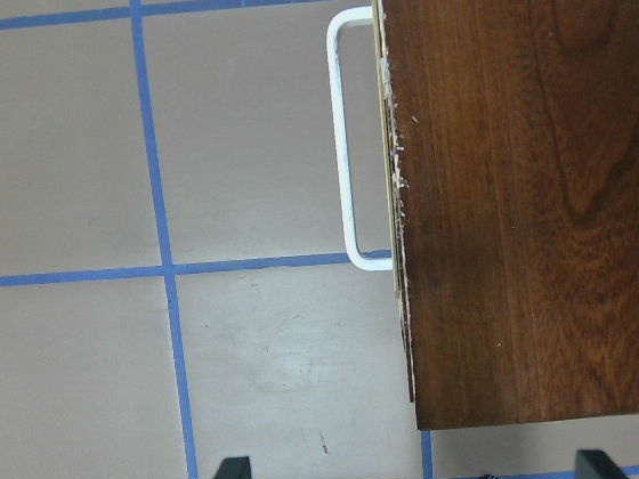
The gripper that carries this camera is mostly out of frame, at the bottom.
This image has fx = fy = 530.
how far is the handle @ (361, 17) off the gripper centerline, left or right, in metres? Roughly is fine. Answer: Maybe 0.02 metres left.
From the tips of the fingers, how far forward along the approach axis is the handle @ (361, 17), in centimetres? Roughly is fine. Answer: 20 centimetres from the fingertips.
